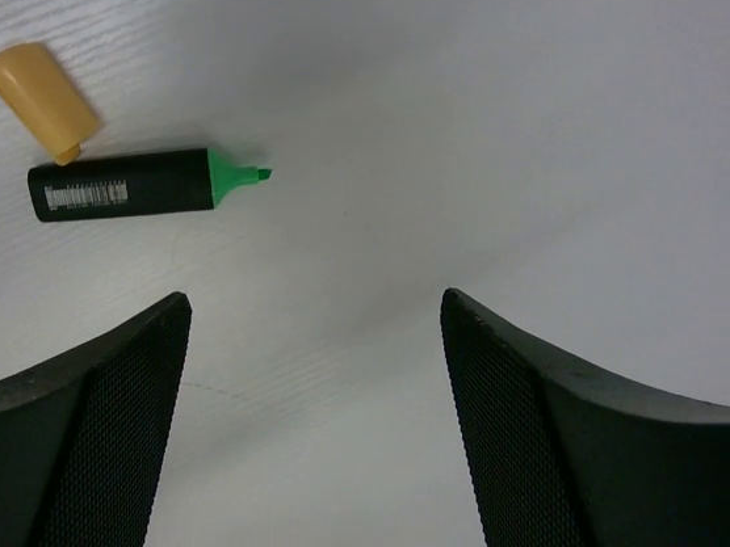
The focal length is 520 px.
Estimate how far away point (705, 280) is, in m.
0.34
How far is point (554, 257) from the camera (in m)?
0.30
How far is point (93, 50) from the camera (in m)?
0.20
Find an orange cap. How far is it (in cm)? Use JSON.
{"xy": [28, 78], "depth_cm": 18.8}
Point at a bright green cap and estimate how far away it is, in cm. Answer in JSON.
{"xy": [226, 176], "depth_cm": 22.6}
